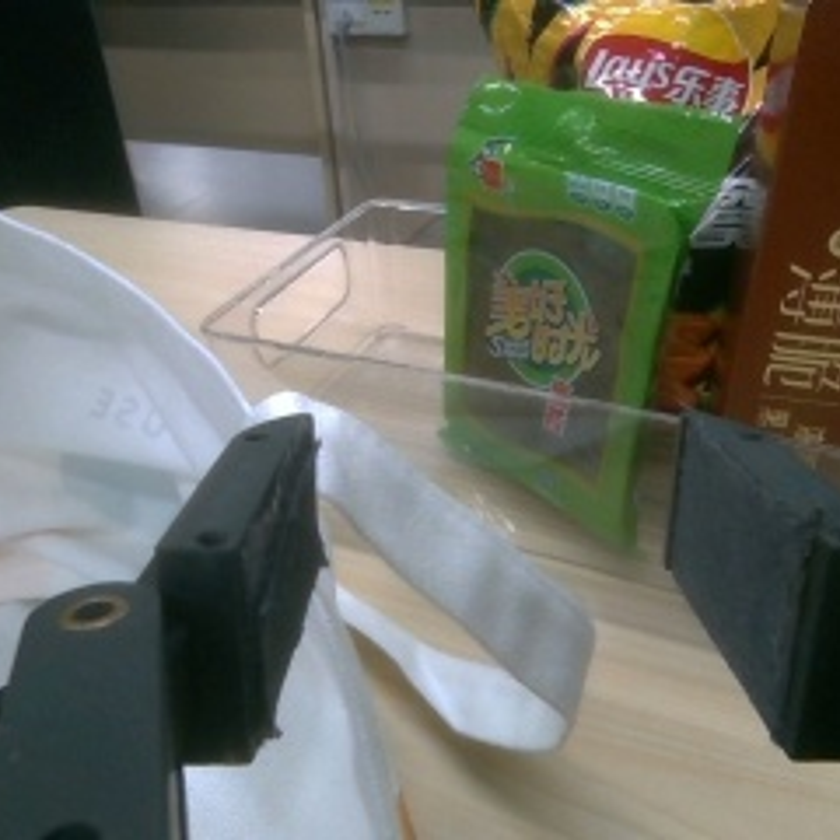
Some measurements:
* **the green packet estimated length:** 0.138 meters.
* **camera range to the white strap at <505, 705>:** 0.226 meters.
* **range to the green packet:** 0.240 meters.
